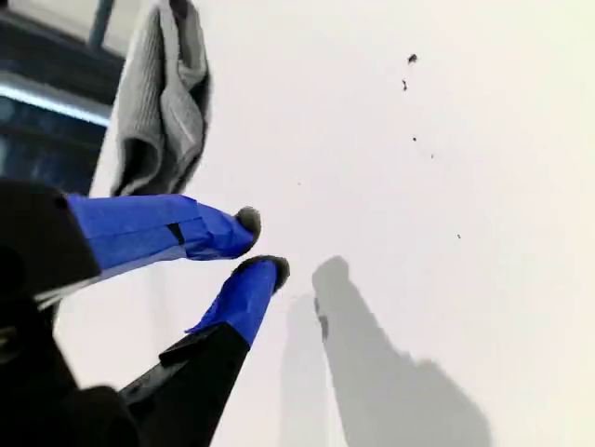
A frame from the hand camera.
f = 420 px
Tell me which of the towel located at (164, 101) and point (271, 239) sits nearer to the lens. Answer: Point (271, 239)
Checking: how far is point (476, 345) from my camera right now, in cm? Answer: 10.0 centimetres
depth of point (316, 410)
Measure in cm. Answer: 13.9 centimetres
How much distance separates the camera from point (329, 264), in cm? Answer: 14.8 centimetres
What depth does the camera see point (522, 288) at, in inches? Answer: 3.7 inches
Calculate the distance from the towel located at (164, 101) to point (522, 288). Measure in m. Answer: 0.252 metres
